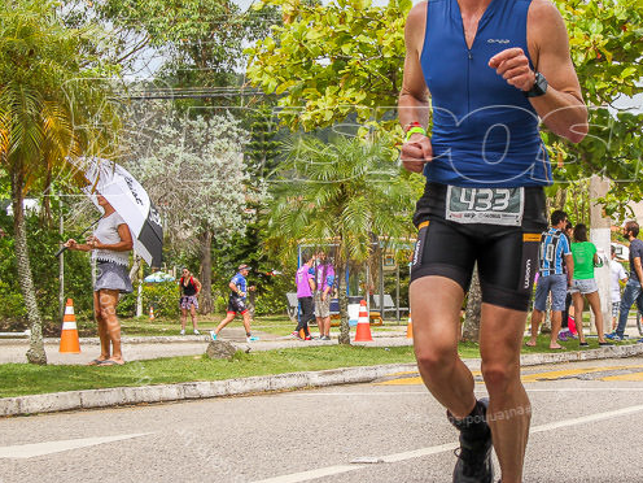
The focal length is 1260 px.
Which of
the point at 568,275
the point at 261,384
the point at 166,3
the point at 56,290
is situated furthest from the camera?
the point at 166,3

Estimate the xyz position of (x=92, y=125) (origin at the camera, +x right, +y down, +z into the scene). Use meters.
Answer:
(-2.65, -1.36, 15.00)

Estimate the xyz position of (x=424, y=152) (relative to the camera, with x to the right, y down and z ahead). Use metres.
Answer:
(0.35, -0.30, 4.25)

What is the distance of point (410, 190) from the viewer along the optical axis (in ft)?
75.6

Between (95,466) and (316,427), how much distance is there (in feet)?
6.77

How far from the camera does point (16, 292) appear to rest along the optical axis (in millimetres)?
32588

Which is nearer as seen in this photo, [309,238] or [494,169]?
[494,169]

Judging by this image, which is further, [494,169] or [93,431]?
[93,431]

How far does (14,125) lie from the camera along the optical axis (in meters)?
15.0

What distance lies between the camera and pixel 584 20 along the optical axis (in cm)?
1605

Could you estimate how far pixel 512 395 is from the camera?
14.2 feet

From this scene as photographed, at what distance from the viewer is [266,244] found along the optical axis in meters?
25.0

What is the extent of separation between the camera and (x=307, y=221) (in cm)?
2105

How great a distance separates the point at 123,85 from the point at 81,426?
8.10 meters

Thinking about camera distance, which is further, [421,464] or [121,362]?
[121,362]

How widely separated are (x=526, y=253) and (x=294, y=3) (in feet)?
46.3

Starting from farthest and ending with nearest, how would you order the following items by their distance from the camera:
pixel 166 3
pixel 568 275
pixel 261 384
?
pixel 166 3, pixel 568 275, pixel 261 384

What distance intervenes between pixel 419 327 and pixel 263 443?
315cm

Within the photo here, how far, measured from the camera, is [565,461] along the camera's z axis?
20.4 feet

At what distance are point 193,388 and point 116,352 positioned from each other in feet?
6.41

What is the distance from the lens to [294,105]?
63.9 ft

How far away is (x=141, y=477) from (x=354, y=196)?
1533 cm

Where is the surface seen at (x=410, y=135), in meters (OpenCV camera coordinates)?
(0.31, -0.37, 4.39)
